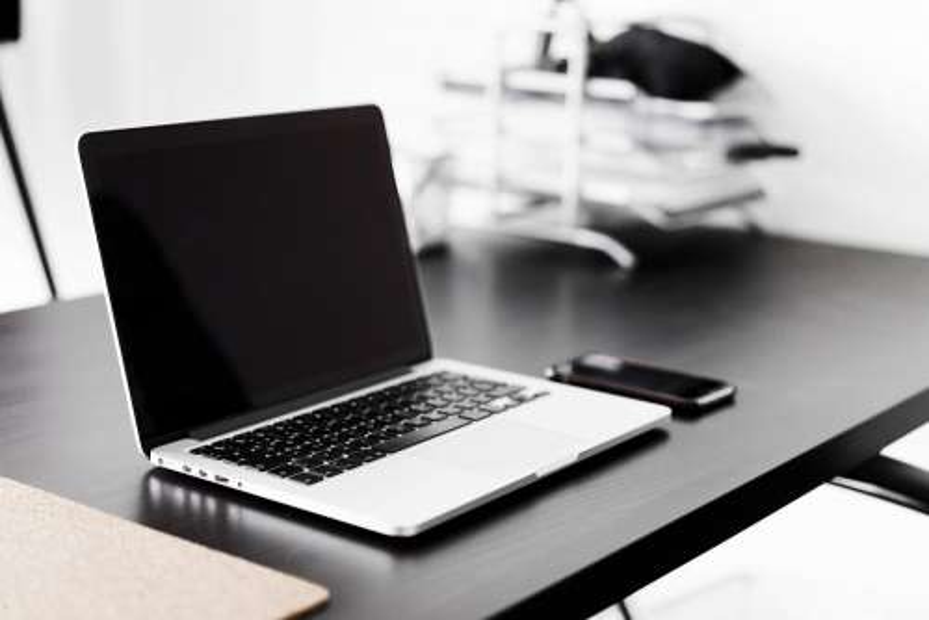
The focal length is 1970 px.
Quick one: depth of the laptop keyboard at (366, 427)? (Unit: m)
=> ~1.35 m
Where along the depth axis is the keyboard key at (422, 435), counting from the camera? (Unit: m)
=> ~1.34 m
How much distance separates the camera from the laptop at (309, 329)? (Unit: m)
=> ~1.44 m
